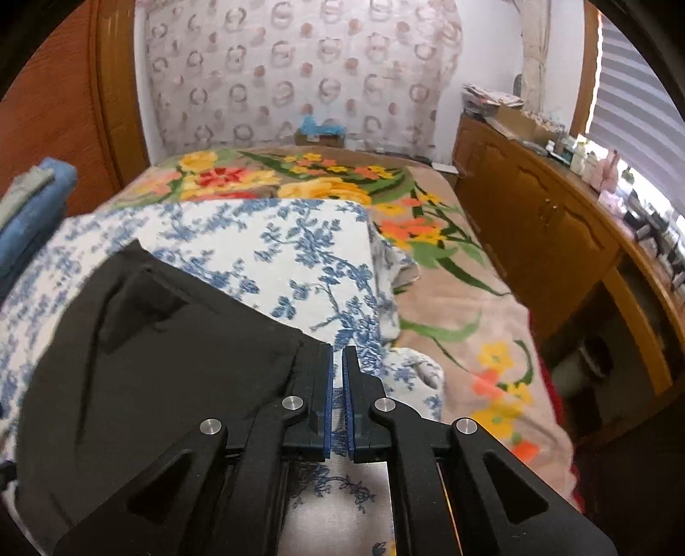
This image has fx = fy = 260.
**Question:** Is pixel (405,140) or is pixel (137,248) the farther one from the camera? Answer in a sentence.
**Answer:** Pixel (405,140) is farther.

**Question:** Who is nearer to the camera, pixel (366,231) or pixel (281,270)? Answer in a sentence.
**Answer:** Pixel (281,270) is nearer the lens.

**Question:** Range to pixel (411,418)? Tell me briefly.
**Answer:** 7.2 centimetres.

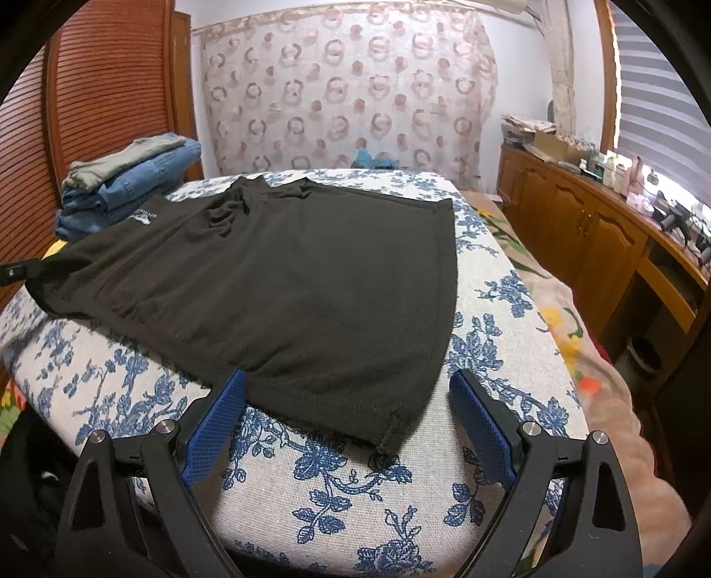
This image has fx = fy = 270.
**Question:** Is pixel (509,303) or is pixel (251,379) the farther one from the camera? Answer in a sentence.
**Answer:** Pixel (509,303) is farther.

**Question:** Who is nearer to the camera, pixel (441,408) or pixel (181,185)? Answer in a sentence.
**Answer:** Pixel (441,408) is nearer the lens.

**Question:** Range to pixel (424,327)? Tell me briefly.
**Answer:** 14.0 centimetres.

